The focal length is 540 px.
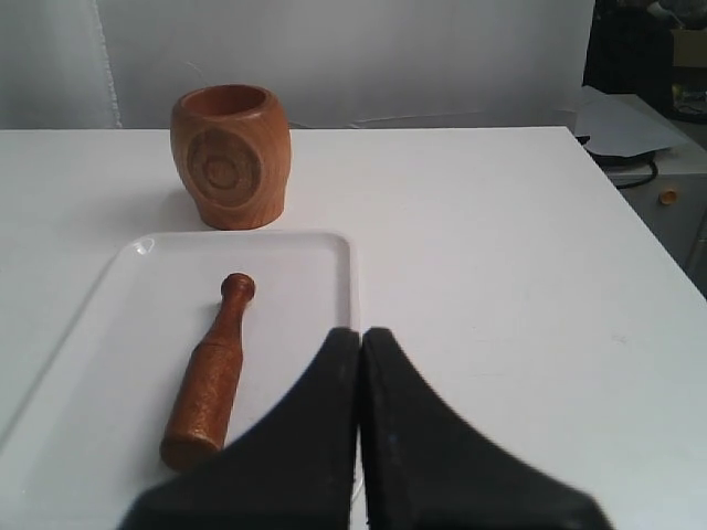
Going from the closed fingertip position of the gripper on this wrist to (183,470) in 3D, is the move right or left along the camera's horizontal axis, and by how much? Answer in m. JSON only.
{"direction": "left", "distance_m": 0.096}

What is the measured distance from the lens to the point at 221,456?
0.067 meters

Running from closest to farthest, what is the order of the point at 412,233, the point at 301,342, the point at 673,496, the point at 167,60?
the point at 673,496 → the point at 301,342 → the point at 412,233 → the point at 167,60

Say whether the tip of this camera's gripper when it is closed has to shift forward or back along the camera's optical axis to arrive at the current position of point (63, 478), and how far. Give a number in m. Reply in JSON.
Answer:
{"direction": "forward", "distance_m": 0.185}

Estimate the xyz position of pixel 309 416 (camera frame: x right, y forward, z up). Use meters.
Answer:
(-0.006, 0.078, -0.025)

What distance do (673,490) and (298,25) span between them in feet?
2.173

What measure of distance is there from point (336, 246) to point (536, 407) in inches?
8.82

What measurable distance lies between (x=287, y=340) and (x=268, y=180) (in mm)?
170

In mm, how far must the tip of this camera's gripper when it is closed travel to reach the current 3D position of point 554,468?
244

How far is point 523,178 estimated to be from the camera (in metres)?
0.628

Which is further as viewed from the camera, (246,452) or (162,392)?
(162,392)

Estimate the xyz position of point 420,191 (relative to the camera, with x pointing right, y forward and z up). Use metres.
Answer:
(0.075, 0.598, 0.056)

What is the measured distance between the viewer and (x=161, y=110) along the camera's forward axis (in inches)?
31.05

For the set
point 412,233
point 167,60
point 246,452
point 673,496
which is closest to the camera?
point 246,452

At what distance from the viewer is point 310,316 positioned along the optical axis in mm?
421

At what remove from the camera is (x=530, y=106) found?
82.8cm

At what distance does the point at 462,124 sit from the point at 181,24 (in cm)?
42.3

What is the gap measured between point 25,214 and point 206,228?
0.612 ft

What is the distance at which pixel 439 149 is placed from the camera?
69.7cm

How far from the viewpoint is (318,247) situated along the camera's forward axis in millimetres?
499

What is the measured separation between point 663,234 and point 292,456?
1.337 metres

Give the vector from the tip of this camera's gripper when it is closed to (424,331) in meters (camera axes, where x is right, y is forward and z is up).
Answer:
(0.053, 0.288, -0.033)

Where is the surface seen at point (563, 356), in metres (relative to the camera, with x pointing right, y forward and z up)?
(0.150, 0.388, -0.081)

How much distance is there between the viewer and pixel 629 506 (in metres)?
0.295

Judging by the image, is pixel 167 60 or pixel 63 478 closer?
pixel 63 478

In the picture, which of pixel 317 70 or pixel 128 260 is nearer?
pixel 128 260

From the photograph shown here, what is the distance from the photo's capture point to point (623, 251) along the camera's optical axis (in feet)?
1.651
